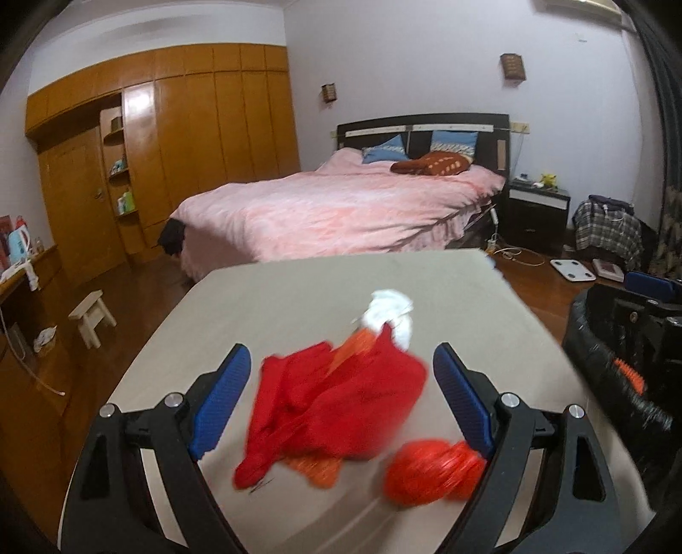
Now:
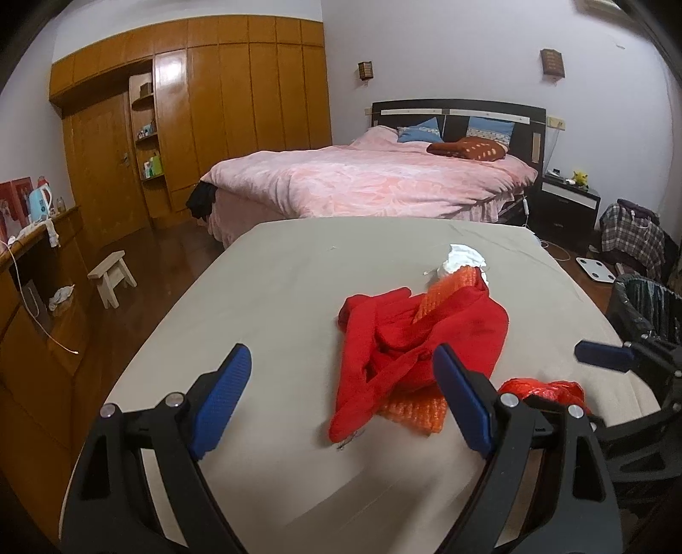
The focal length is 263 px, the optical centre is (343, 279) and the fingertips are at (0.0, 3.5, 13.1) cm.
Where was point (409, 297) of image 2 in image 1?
[329, 351]
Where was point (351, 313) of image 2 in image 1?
[261, 376]
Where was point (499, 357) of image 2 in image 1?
[412, 412]
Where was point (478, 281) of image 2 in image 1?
[380, 341]
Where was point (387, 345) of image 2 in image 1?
[291, 405]
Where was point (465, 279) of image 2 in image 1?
[360, 344]
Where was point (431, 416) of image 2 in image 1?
[322, 474]
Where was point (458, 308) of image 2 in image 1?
[346, 377]
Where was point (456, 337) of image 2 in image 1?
[337, 408]
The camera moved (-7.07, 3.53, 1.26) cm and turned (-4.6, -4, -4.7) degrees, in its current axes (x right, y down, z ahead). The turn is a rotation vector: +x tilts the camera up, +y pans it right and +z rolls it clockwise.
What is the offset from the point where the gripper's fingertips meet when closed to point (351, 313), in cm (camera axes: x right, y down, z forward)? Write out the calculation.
Match in image 1: (261, 376)
Lens distortion: too large to triangulate
Depth by eye ≈ 21.6 cm
Right of the camera = (x - centre x) * depth / focal length = (351 - 343) * 21.6 / 263 = 0.7 cm
Down from the camera = (y - centre y) * depth / focal length = (313 - 279) * 21.6 / 263 = 2.8 cm
Offset = (right, down, depth) - fingertips = (0.7, 2.8, 21.6) - (0.0, 3.5, 13.1) = (0.7, -0.7, 8.5) cm
Between the fingers? no
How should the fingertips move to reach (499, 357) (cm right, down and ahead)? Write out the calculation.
Match in image 1: (412, 412)
Lens distortion: too large to triangulate
Depth by eye ≈ 19.7 cm
Right of the camera ≈ 14.0 cm
Down from the camera ≈ 6.9 cm
Offset = (right, down, depth) - fingertips = (14.0, 6.9, 19.7) - (0.0, 3.5, 13.1) = (14.0, 3.4, 6.6) cm
Between the fingers? no
